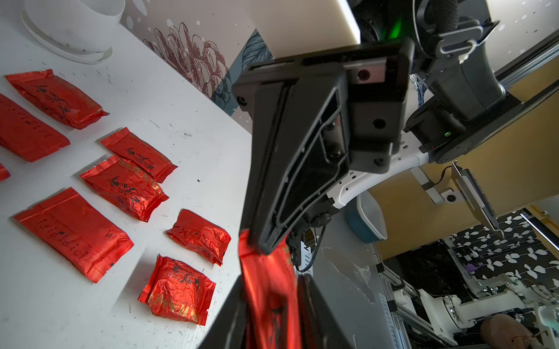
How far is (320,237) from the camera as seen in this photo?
1.539 feet

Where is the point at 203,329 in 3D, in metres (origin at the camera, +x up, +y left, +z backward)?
(-0.212, 0.103, -0.279)

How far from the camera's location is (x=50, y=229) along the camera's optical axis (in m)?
0.221

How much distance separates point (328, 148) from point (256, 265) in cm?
7.3

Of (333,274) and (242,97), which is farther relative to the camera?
(333,274)

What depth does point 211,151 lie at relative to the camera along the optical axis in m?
0.480

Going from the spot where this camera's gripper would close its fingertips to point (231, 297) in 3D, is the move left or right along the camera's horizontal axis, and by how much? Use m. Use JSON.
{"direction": "left", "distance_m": 0.018}

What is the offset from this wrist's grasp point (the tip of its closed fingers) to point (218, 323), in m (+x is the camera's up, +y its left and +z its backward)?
(0.003, 0.020, 0.030)

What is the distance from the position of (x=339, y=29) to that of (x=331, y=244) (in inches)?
24.03

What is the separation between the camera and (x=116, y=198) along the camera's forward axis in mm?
276

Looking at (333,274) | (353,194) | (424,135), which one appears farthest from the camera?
(333,274)

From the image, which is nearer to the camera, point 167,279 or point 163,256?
point 167,279

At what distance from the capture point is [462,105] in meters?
0.223

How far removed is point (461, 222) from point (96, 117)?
1325mm

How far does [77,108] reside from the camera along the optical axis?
301 millimetres

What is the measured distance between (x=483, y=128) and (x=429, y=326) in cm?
78.5

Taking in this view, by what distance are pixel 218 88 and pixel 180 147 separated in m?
0.314

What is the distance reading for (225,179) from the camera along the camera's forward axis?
18.32 inches

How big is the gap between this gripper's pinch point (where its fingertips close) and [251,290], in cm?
2.2

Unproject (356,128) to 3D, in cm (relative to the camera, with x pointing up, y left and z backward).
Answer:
(2.4, -4.8, -11.8)

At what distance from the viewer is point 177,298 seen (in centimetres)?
25.4

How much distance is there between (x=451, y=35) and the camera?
0.149 meters

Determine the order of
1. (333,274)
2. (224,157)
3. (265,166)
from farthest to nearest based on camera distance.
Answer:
(333,274) > (224,157) > (265,166)

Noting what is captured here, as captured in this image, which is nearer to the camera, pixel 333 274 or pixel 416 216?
pixel 333 274

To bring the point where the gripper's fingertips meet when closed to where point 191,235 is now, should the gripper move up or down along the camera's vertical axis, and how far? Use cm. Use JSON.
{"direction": "down", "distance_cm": 4.7}

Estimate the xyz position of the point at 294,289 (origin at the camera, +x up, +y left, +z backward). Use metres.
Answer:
(-0.053, -0.008, -0.093)

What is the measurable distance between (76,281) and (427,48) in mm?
408
